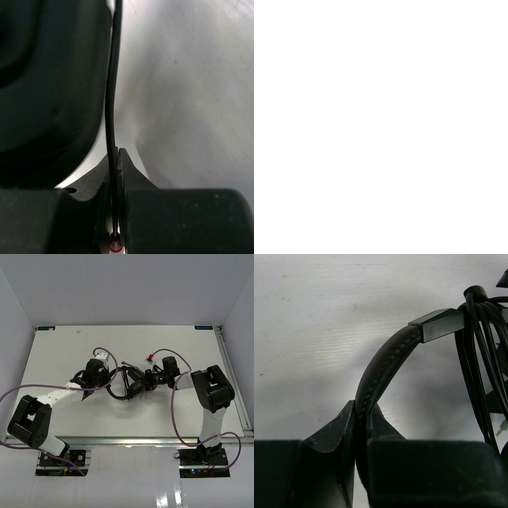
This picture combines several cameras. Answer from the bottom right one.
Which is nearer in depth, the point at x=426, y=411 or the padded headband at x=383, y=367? The padded headband at x=383, y=367
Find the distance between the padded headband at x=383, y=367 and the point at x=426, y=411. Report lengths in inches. 5.7 in
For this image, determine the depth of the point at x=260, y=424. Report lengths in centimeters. 18.7 cm
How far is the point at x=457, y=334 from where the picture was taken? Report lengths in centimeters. 12.5 cm
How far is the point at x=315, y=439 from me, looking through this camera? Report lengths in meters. 0.077 m
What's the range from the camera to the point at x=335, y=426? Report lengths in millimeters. 94 mm
